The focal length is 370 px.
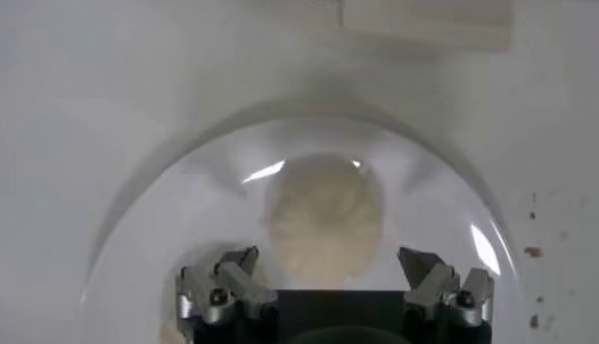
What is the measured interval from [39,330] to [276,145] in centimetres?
20.9

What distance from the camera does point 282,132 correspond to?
0.259 m

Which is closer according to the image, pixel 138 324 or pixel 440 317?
pixel 440 317

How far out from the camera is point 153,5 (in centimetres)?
27.8

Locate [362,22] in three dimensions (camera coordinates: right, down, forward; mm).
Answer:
(50, -118, 290)

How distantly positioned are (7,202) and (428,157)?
300 millimetres

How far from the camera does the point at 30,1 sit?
0.271 meters

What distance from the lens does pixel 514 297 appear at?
0.917ft

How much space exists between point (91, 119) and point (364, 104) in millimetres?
202

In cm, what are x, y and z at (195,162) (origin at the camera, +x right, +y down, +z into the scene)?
(-7.0, -0.7, 25.3)

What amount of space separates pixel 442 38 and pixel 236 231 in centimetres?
22.2

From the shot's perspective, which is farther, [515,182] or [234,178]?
[515,182]

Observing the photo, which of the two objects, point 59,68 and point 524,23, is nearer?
point 59,68

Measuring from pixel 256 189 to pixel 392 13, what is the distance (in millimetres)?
175

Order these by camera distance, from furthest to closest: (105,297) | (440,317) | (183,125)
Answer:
(183,125) > (105,297) > (440,317)

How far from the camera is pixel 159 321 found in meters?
0.264

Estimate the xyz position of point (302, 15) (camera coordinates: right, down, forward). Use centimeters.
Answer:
(0.2, -12.1, 28.7)

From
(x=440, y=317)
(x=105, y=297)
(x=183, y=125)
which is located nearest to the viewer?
(x=440, y=317)

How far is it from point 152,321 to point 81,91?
0.171 meters

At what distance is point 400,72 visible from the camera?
292mm

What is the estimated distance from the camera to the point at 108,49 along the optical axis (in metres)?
0.274

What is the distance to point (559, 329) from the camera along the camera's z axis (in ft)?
0.971

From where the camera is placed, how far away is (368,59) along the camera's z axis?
29.0 cm
